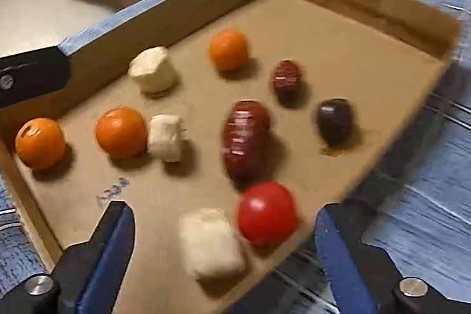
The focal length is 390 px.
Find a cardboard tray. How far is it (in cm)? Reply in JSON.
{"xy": [393, 2], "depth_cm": 28.0}
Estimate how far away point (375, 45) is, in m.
0.289
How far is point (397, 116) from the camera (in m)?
0.233
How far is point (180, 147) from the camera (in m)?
0.216
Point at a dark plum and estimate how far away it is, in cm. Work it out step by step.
Position in the image: (334, 117)
Edge pixels: (331, 98), (341, 147)
Apparent size = sqrt((341 - 331)^2 + (147 - 98)^2) = 50 px
Real size ≈ 3.0 cm
Distance = focal length * real size / apparent size = 390 * 3.0 / 50 = 23.4 cm
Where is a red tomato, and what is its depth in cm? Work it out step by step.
Position in the image: (267, 213)
Edge pixels: (237, 229), (295, 200)
Apparent size = sqrt((295 - 237)^2 + (229 - 200)^2) = 65 px
Real size ≈ 3.0 cm
Distance = focal length * real size / apparent size = 390 * 3.0 / 65 = 18.0 cm
